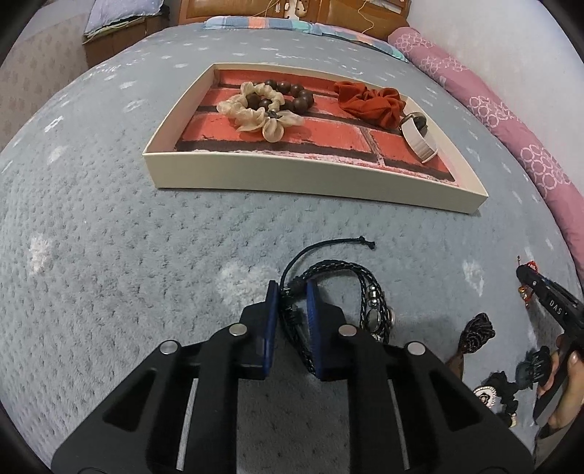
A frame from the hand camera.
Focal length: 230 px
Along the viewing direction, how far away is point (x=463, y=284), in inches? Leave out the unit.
5.9
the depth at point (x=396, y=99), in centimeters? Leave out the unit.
25.3
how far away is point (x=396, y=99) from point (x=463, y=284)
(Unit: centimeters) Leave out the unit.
25.5
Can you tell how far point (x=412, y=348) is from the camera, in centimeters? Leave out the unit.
6.1
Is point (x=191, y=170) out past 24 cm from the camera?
no
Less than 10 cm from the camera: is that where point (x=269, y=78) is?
no
